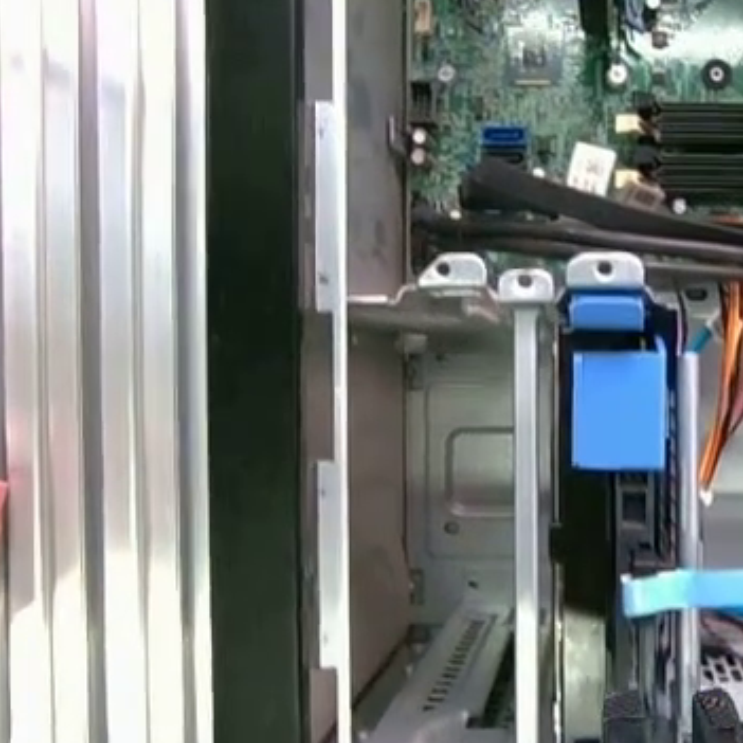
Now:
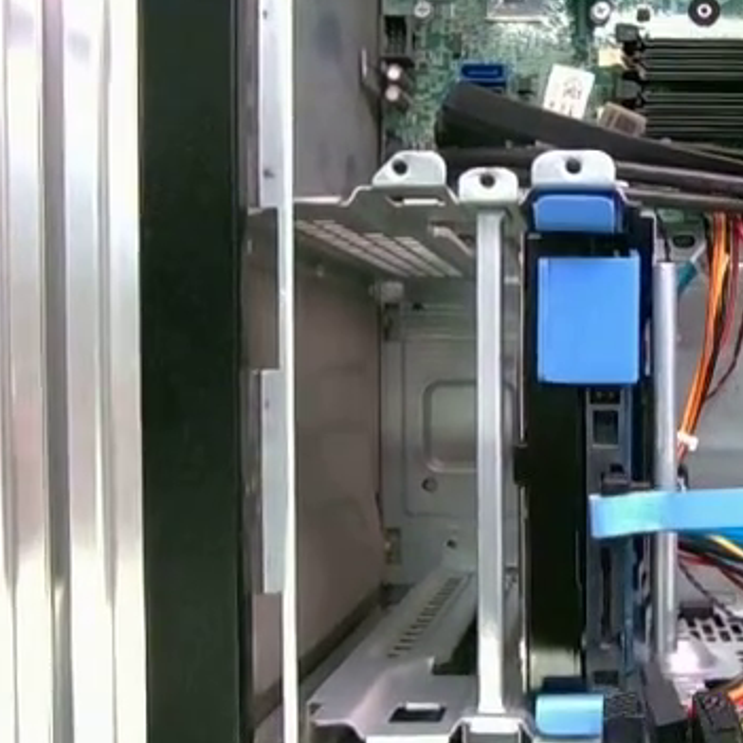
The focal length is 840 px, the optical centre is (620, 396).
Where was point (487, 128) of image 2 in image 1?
[512, 200]
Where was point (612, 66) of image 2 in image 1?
[629, 131]
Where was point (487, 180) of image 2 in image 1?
[525, 281]
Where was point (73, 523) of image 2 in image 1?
[108, 564]
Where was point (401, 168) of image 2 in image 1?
[444, 269]
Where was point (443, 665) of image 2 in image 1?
[477, 719]
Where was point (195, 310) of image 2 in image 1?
[259, 410]
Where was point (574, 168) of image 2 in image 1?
[606, 269]
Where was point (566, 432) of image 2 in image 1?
[596, 508]
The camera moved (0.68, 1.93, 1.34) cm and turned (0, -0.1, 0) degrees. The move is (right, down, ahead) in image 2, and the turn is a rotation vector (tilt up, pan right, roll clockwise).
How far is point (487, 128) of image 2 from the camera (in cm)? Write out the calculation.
Match in image 1: (512, 200)
Lens distortion: small
With the camera's turn undone = (512, 200) rotated by (0, 0.1, 0) degrees = (513, 200)
Disparity in y = 200 - 128 = 72 px
Pixels from centre = 200 - 396 = -196 px
Depth = (focal length * move down - pixels from centre * move ahead) / disparity = (840 * 1.93 - (-196) * 1.34) / 72 = (1621.2 - (-262.64)) / 72 = 1883.84 / 72 = 26.2 cm
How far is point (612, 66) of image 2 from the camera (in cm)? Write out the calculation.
Match in image 1: (629, 131)
Lens distortion: small
With the camera's turn undone = (629, 131) rotated by (0, 0.1, 0) degrees = (630, 131)
Disparity in y = 131 - 66 = 65 px
Pixels from centre = 131 - 396 = -265 px
Depth = (focal length * move down - pixels from centre * move ahead) / disparity = (840 * 1.93 - (-265) * 1.34) / 65 = (1621.2 - (-355.1)) / 65 = 1976.3 / 65 = 30.4 cm
